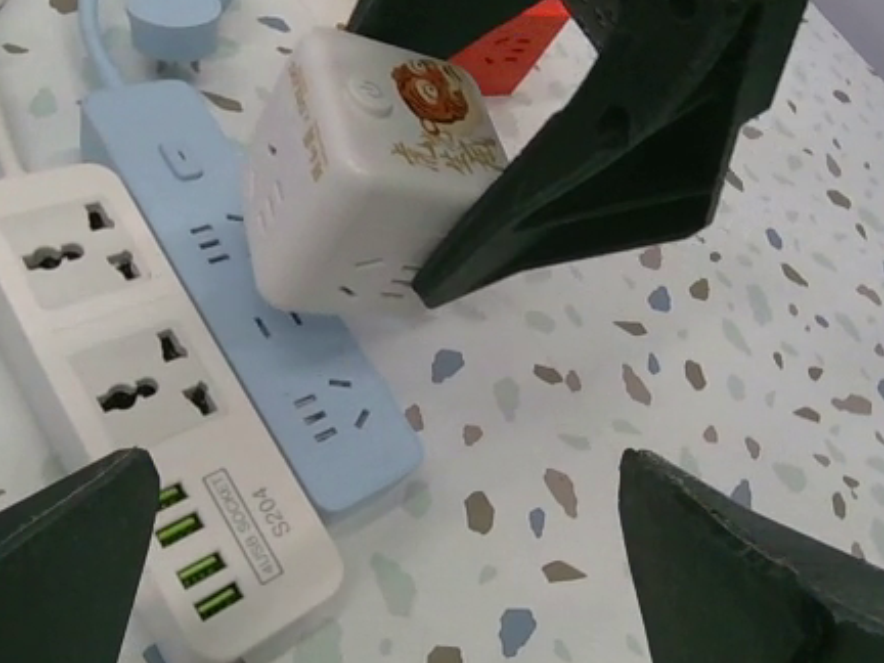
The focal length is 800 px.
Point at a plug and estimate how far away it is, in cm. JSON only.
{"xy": [172, 11], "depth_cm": 30.6}
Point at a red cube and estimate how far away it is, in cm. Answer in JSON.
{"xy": [500, 60], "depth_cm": 39.7}
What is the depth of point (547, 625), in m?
0.279
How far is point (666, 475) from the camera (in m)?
0.124
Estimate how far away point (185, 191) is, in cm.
27.5
